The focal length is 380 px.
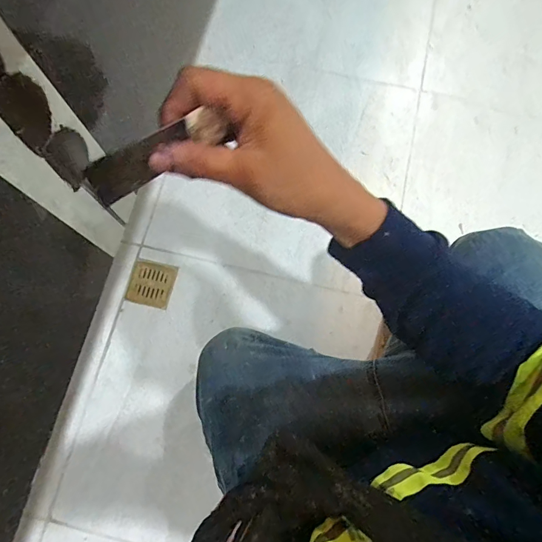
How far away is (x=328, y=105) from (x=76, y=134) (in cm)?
92.9

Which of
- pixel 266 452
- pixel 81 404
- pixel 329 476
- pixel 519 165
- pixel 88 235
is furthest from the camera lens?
pixel 519 165

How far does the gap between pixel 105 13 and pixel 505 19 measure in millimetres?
1146

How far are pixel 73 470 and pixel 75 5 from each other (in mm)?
1165

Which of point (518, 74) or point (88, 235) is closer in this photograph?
point (88, 235)

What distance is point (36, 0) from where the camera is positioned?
3.146 feet

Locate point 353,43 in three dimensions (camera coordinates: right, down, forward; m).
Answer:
(0.232, -0.636, 1.052)

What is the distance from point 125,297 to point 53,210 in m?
0.716

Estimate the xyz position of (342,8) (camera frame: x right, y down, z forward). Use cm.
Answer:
(21.2, -77.3, 110.8)

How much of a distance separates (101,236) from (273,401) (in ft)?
1.184

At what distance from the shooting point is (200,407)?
61.9cm

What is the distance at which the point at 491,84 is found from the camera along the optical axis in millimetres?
1002

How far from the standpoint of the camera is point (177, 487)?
775mm

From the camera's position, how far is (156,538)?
0.755 metres

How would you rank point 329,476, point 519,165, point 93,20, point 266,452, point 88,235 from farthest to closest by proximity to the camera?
point 93,20
point 519,165
point 266,452
point 329,476
point 88,235

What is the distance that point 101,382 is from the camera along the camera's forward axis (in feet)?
2.715

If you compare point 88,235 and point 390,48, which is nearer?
point 88,235

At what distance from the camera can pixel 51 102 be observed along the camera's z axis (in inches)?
7.18

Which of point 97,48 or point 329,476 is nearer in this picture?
point 329,476

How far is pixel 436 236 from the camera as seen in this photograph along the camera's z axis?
0.997ft

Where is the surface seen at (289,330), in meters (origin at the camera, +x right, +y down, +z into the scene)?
(0.043, 0.138, 0.867)

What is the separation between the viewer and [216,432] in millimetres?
566

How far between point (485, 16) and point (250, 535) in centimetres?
137.3
